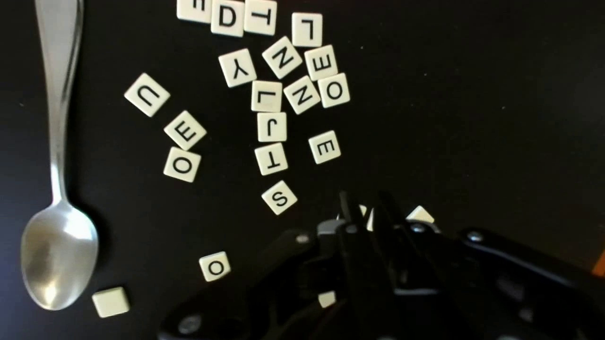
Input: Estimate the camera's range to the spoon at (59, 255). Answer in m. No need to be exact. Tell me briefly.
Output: The distance between the lens and the spoon at (59, 255) is 0.22 meters.
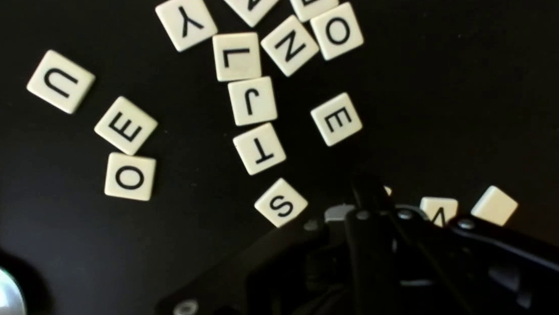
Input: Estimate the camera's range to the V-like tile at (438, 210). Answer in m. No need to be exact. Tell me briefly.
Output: The distance between the lens and the V-like tile at (438, 210) is 0.19 meters.
